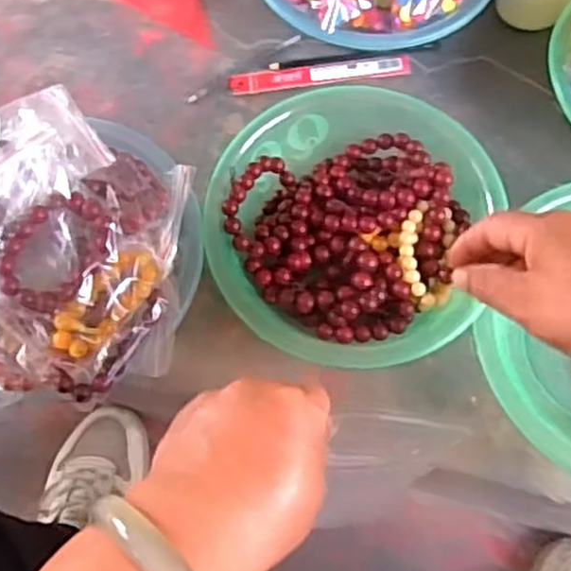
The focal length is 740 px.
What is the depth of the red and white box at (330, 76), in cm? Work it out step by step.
Edge pixels: (228, 86), (410, 64)
Real span: about 17.8 cm
Span in pixels = sqrt((410 - 228)^2 + (86 - 64)^2) = 183 px
Depth = focal length * real span / span in pixels = 740 * 17.8 / 183 = 72.0 cm
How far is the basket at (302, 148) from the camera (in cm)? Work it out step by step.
Edge pixels: (204, 209), (507, 209)
Real span: about 25.3 cm
Span in pixels = 507 - 204 = 303 px
Depth = focal length * real span / span in pixels = 740 * 25.3 / 303 = 61.8 cm
